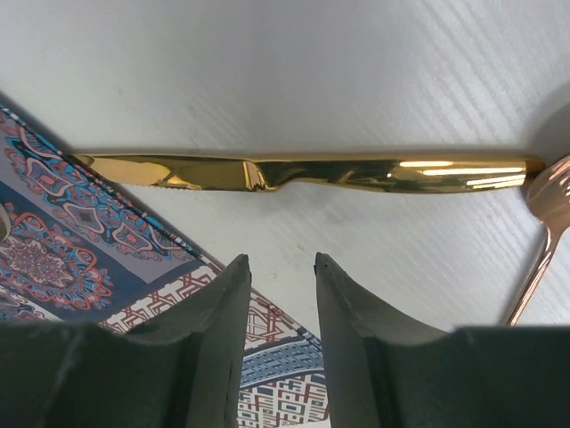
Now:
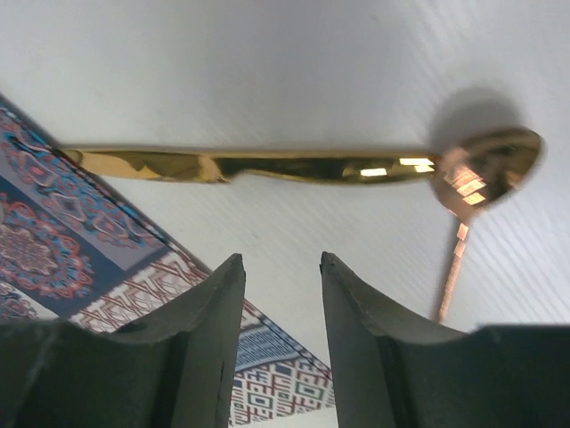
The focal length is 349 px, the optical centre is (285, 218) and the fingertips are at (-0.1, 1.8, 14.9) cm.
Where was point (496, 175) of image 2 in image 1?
out of view
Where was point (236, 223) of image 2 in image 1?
[278, 234]
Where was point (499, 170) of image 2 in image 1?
out of view
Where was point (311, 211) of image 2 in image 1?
[369, 222]
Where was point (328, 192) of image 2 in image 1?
[392, 201]
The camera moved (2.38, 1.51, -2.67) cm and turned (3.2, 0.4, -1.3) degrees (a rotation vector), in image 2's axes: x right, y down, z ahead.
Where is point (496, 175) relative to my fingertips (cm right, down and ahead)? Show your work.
Match in image 1: out of view, so can't triangulate
Depth by eye: about 14.2 cm
Right of the camera = (x - centre x) * depth / focal length = (496 - 285) * 14.2 / 349 = 8.6 cm
Down from the camera = (y - centre y) * depth / focal length = (175 - 218) * 14.2 / 349 = -1.7 cm
From the fingertips = (right, down, depth) - fingertips = (8.6, -1.7, 14.2) - (-0.1, 1.8, 14.9) = (8.7, -3.5, -0.7) cm
Between the fingers? no
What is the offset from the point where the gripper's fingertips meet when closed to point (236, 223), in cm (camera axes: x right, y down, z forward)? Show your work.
Match in image 1: (278, 234)
Lens distortion: small
Corrected for the turn = (278, 234) rotated by (-3.2, -0.4, 1.3) degrees = (275, 253)
Parallax in x = 275 - 236 = 39 px
Pixels from centre = 275 - 285 = -10 px
Depth = (focal length * move right - pixels from centre * move ahead) / parallax = (349 * 2.38 - (-10) * (-2.67)) / 39 = (830.62 - 26.7) / 39 = 803.92 / 39 = 20.6 cm
Right of the camera = (x - centre x) * depth / focal length = (236 - 285) * 20.6 / 349 = -2.9 cm
Down from the camera = (y - centre y) * depth / focal length = (223 - 218) * 20.6 / 349 = 0.3 cm
From the fingertips = (right, down, depth) - fingertips = (-2.9, 0.3, 20.6) - (-0.1, 1.8, 14.9) = (-2.8, -1.5, 5.7) cm
Between the fingers? no
